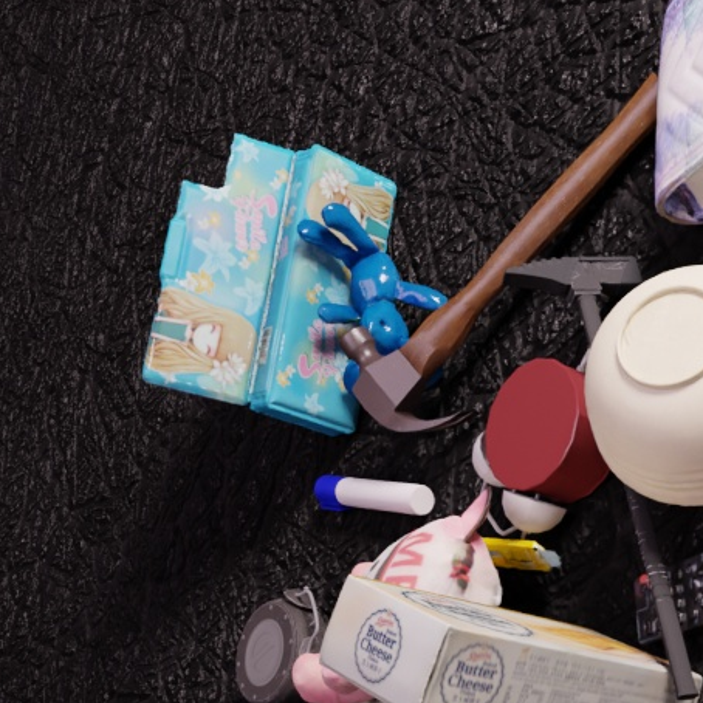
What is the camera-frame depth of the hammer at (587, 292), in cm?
89.6
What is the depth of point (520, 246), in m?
1.022
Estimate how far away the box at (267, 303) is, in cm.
116.8
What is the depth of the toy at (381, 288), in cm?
114.7
